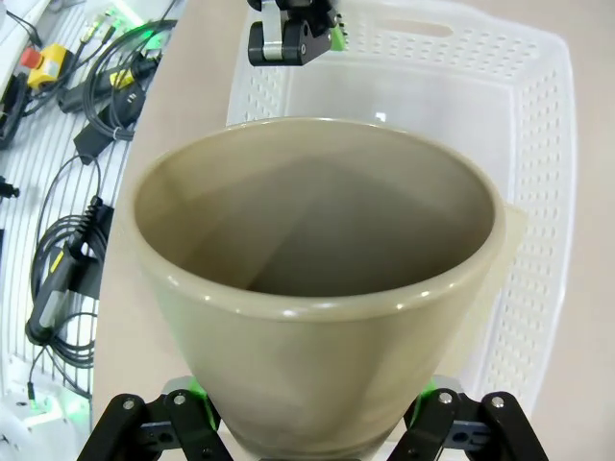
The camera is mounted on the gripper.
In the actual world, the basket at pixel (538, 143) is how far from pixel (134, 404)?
27.0 centimetres
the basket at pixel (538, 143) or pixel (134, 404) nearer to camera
Pixel (134, 404)
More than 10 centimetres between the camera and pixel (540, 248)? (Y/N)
Y
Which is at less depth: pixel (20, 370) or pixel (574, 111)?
Pixel (574, 111)
